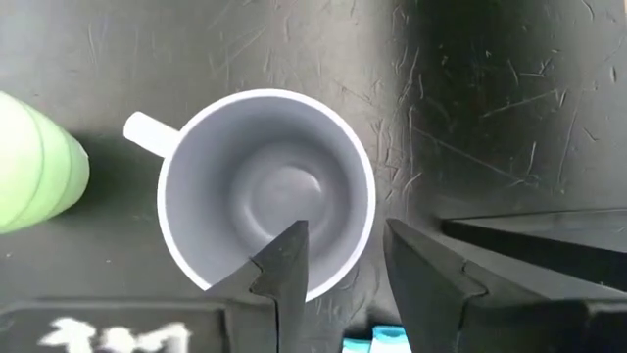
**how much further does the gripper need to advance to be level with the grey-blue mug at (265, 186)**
103 mm.

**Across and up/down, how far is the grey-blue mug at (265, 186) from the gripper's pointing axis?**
It's 45 mm left and 26 mm down in the gripper's frame.

